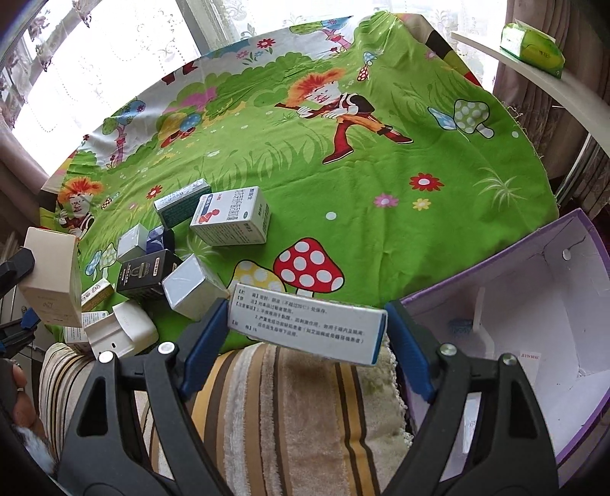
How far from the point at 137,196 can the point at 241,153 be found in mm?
231

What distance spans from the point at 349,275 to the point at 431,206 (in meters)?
0.102

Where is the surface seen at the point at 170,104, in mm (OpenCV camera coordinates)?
(-343, -329, 438)

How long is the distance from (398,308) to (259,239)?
0.150m

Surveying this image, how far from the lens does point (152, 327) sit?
0.185 m

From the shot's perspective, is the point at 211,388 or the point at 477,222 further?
the point at 477,222

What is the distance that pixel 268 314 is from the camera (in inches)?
4.01

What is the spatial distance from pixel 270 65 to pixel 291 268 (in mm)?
462

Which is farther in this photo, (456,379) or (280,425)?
(280,425)

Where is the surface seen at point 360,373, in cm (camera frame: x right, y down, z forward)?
(3.0, 7.9, 11.8)

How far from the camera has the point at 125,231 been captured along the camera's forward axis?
0.302 metres

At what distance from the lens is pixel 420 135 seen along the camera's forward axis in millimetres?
252

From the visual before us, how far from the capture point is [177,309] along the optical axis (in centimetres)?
16.5

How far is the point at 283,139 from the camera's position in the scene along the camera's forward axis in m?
0.312

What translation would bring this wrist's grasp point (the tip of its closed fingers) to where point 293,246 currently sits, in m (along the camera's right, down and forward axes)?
(-0.015, -0.028, 0.087)

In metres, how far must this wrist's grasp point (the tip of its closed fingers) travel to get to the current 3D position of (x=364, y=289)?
0.066

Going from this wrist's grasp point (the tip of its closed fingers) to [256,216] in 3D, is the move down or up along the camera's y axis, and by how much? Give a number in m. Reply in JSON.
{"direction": "up", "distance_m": 0.055}

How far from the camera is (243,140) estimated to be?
33.9 centimetres

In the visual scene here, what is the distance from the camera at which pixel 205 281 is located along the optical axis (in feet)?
0.565

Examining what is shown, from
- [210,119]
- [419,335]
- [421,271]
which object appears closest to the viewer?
[419,335]

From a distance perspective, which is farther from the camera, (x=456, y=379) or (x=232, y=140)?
(x=232, y=140)

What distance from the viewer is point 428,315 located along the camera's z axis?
17.4cm

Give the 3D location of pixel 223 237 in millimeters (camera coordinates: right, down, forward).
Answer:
(-82, 0, 216)

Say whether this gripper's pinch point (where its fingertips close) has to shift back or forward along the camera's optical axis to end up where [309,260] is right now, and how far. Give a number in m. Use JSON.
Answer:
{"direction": "forward", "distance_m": 0.076}

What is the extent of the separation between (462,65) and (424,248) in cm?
27.8

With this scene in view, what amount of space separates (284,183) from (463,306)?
0.225 m

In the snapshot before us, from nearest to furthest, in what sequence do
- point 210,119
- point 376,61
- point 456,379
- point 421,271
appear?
point 456,379 → point 421,271 → point 376,61 → point 210,119
